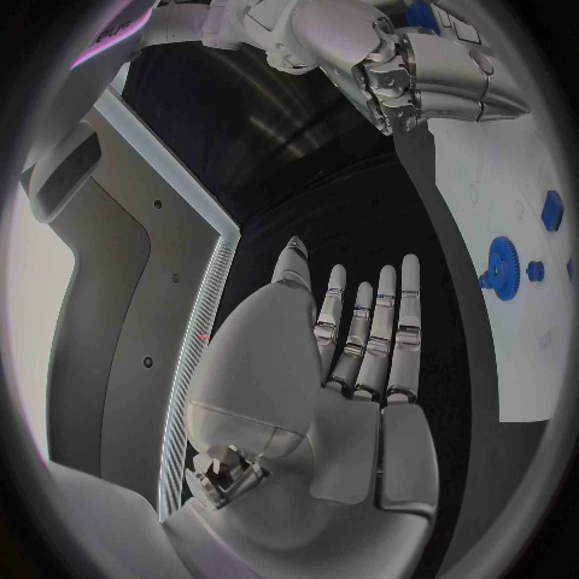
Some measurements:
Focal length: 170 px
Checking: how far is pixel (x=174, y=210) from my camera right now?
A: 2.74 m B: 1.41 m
B: 1.41 m
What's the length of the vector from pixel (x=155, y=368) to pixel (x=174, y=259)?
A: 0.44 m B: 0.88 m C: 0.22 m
B: 0.88 m
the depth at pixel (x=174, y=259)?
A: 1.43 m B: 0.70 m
A: 1.43 m
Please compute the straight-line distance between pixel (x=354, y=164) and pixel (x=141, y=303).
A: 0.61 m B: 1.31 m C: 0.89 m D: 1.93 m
D: 1.93 m
